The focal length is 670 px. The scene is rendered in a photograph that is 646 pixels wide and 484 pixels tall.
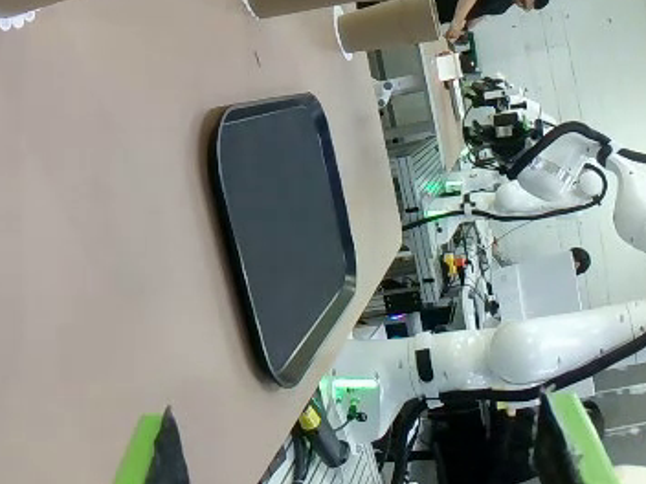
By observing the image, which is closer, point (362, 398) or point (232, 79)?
point (232, 79)

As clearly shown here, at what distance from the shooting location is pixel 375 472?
133.8cm

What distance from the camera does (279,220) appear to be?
0.690 metres

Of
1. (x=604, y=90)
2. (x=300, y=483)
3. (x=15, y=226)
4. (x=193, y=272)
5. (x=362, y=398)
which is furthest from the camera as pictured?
(x=604, y=90)

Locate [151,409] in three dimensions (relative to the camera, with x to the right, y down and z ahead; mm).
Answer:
(-114, 112, 425)

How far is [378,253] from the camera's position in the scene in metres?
1.137

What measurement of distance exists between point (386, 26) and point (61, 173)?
77.3cm

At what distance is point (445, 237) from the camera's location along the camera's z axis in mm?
3731

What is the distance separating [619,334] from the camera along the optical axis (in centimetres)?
98.8

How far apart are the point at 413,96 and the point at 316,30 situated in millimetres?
2473

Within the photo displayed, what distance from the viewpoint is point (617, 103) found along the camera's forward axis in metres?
4.384

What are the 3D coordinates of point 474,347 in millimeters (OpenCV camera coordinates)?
(246, 175, 1062)

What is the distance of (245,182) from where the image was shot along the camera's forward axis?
61.5cm

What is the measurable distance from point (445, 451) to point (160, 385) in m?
3.464

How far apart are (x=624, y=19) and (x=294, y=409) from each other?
4.499 meters

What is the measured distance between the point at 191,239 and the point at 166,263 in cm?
4.7

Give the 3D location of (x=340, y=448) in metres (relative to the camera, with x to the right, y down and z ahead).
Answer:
(0.026, 0.348, 1.085)

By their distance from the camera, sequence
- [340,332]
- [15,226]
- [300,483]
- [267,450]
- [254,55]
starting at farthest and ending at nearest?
[300,483] > [340,332] > [254,55] > [267,450] > [15,226]

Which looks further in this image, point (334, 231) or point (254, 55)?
point (334, 231)

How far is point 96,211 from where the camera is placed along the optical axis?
1.301 feet

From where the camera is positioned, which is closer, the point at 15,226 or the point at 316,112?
the point at 15,226

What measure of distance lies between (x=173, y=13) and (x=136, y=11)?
62 millimetres

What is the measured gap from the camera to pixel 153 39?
48.2 cm
